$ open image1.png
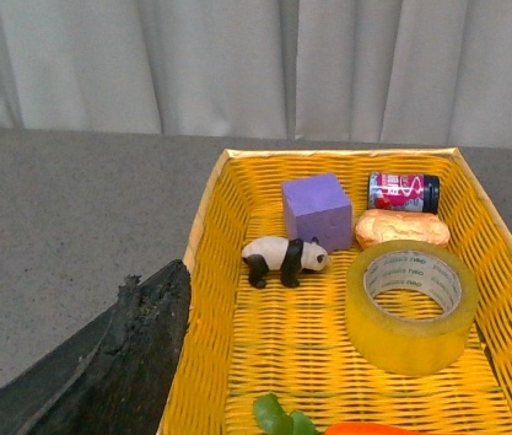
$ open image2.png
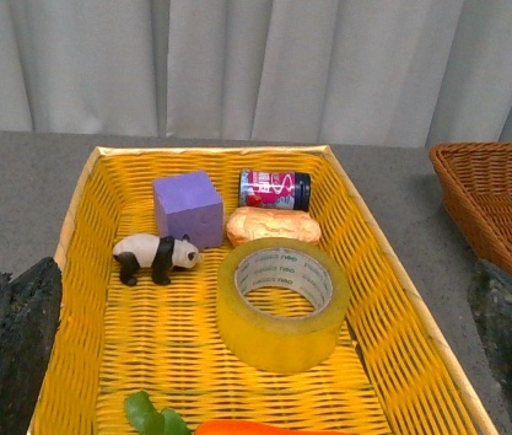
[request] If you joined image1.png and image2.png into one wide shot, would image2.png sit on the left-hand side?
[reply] No
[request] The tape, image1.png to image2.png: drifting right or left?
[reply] Left
